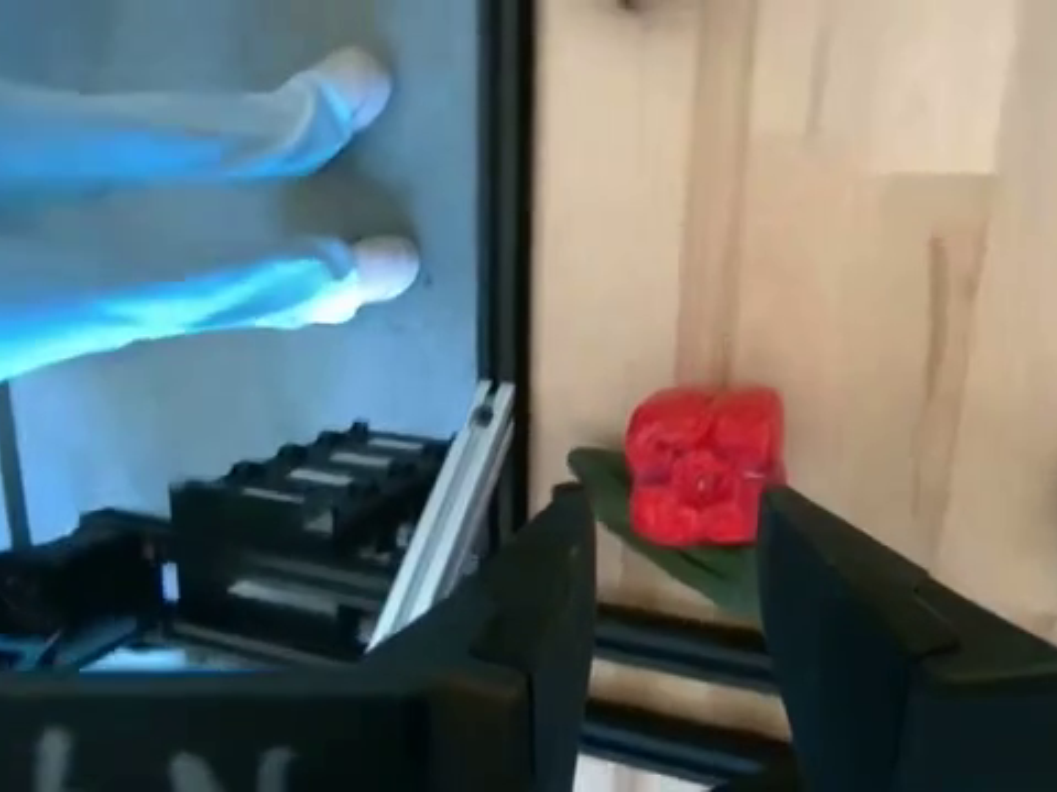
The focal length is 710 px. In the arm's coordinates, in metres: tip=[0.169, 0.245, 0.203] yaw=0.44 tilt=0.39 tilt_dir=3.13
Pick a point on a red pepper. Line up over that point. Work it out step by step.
Red pepper: at (703, 436)
Spot straight below the gripper: (802, 358)
Offset right in the picture ≈ -0.027 m
Offset up in the picture ≈ -0.023 m
Picture right, in the arm's axes = (cos(yaw), sin(yaw)) = (cos(0.44), sin(0.44)) = (0.905, 0.426)
Picture up, in the arm's axes = (-sin(yaw), cos(yaw)) = (-0.426, 0.905)
Move = offset right · picture right + offset up · picture up = -0.027 · (0.905, 0.426) + (-0.023) · (-0.426, 0.905) = (-0.015, -0.032) m
Goal = tip + move = (0.169, 0.245) + (-0.015, -0.032) = (0.154, 0.213) m
Distance to move = √((-0.015)² + (-0.032)²) = 0.035 m
Lined up before the move (within 0.02 m)? 0.035 ≥ 0.02, so no
